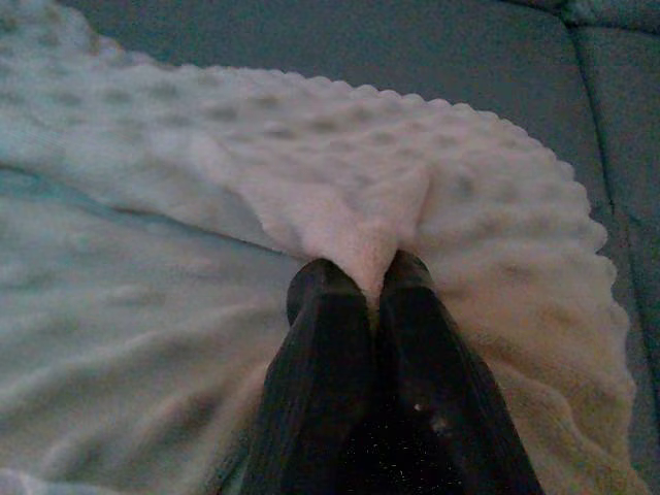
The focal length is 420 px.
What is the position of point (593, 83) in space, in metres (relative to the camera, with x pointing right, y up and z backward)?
(0.218, 0.132, -0.348)

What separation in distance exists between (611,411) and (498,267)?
0.132ft

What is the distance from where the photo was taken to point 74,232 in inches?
4.01

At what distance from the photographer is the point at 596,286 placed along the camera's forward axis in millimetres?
116

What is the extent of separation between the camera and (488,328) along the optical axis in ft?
0.321

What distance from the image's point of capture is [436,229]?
0.377ft

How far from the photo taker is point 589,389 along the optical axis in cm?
9.2

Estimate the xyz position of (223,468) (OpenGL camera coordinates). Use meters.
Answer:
(-0.019, -0.040, -0.073)

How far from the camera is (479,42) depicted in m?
0.352

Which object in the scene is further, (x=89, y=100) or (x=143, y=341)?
(x=89, y=100)

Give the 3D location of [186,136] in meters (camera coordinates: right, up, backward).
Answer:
(-0.040, 0.029, -0.117)

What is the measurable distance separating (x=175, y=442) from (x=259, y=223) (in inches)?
2.03

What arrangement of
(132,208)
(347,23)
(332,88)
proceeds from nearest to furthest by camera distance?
(132,208)
(332,88)
(347,23)

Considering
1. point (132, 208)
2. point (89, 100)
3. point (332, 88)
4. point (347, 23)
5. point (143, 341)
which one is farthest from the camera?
point (347, 23)

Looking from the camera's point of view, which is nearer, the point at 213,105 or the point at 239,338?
the point at 239,338

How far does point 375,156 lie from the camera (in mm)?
139

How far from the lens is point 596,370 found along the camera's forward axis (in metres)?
0.095

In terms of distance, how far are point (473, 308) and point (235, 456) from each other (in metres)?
0.062

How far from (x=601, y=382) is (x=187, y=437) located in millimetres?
88

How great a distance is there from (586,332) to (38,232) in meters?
0.135

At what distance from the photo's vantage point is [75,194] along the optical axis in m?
0.108

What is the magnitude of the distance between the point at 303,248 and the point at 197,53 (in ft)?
0.856

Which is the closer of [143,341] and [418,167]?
[143,341]
